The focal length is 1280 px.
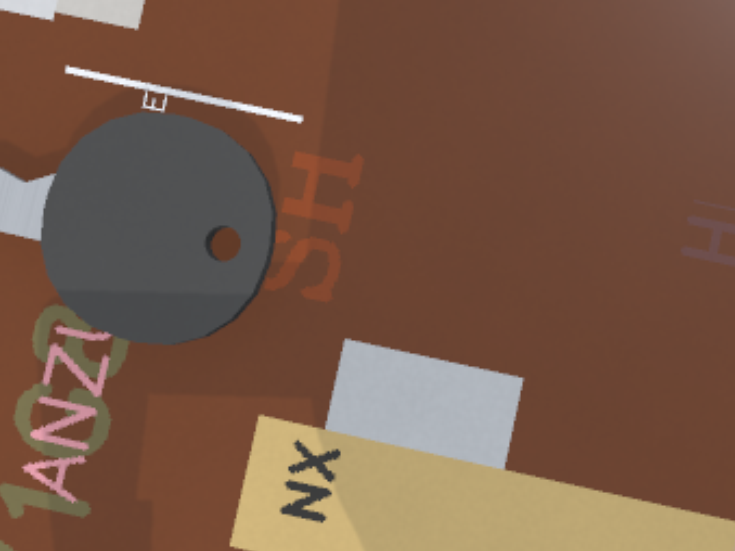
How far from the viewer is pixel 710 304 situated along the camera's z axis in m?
0.143

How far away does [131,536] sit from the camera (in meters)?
0.147

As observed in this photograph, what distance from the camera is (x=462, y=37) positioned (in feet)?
0.479

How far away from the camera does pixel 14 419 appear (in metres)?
0.149
